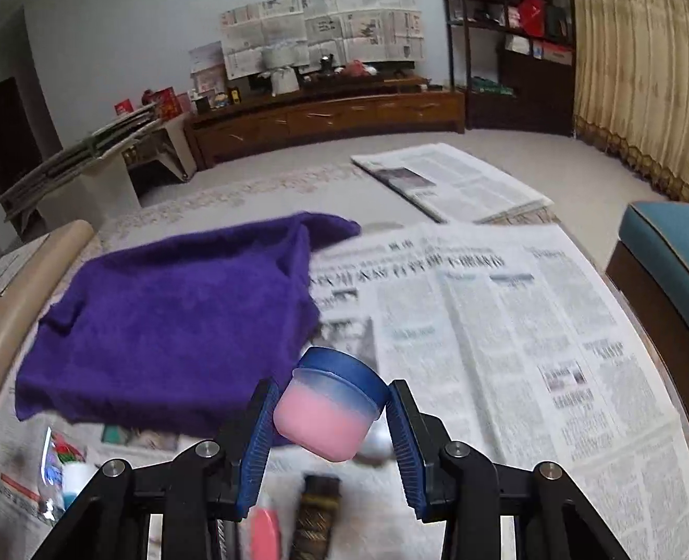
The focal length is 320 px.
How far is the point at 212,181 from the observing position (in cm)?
177.6

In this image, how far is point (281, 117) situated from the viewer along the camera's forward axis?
5.975 ft

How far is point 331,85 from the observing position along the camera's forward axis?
1722 mm

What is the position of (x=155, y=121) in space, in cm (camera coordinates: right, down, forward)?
(-104.7, -92.7, 143.0)

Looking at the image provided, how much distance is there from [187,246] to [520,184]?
466 mm

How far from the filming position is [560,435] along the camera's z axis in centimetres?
16.0

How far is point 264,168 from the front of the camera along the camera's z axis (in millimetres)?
1768

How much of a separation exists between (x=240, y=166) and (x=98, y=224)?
94.4 centimetres

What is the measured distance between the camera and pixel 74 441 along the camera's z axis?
184mm

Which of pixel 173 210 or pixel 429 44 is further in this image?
pixel 429 44

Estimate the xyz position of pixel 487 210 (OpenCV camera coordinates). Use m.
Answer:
(0.175, -0.087, 0.362)

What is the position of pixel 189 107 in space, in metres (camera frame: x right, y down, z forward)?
(-1.108, -1.296, 1.923)

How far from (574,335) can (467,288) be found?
0.351ft

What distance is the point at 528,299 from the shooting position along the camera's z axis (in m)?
0.255

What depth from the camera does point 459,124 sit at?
1.897m

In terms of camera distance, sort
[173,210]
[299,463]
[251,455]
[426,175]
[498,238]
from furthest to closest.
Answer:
[173,210] → [426,175] → [498,238] → [299,463] → [251,455]

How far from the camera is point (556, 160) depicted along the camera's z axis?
1.593 metres

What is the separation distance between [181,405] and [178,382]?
0.057 m

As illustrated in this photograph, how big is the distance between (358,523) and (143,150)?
7.726ft

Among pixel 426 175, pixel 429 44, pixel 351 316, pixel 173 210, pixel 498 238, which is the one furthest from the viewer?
pixel 429 44

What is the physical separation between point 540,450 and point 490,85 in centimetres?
244.3

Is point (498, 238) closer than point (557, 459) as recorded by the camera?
No

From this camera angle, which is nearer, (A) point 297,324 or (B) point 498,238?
(A) point 297,324
